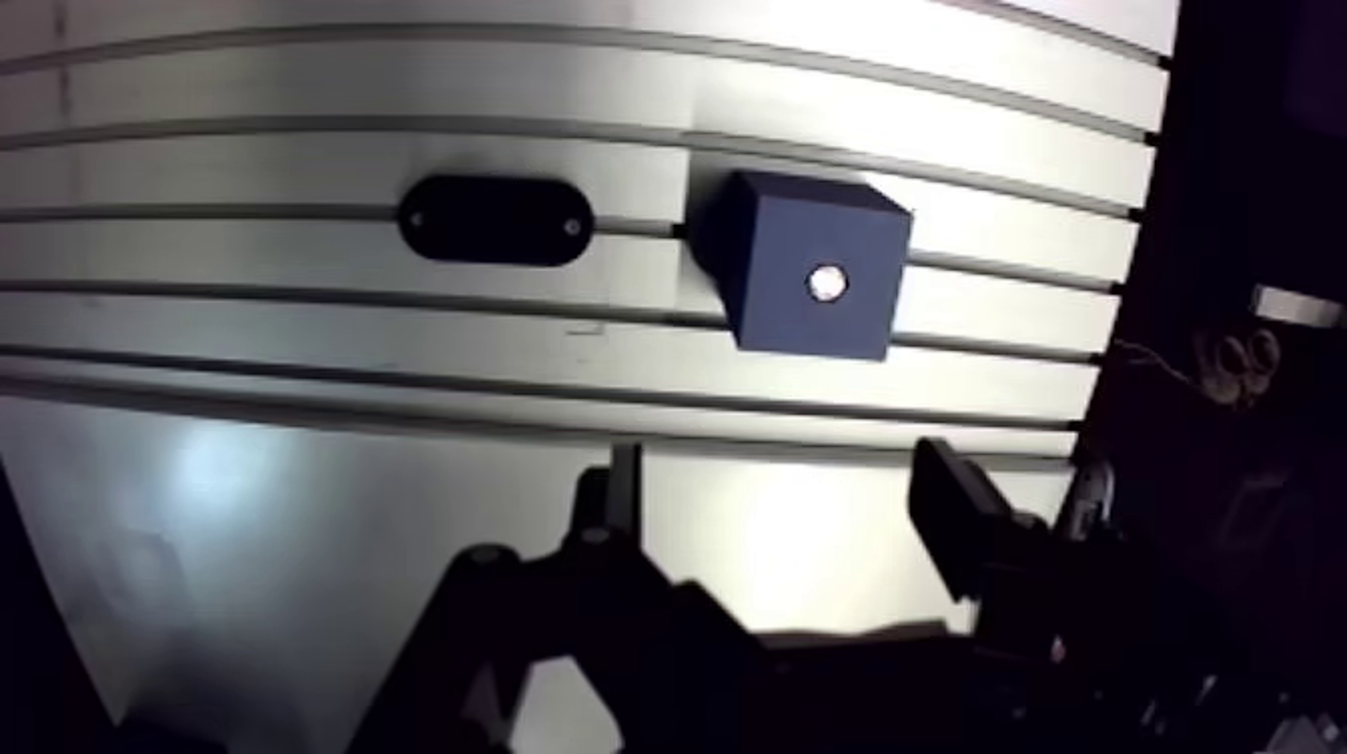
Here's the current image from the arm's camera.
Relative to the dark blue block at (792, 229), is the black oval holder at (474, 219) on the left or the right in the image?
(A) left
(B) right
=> A
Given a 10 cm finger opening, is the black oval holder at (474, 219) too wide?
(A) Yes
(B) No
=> B
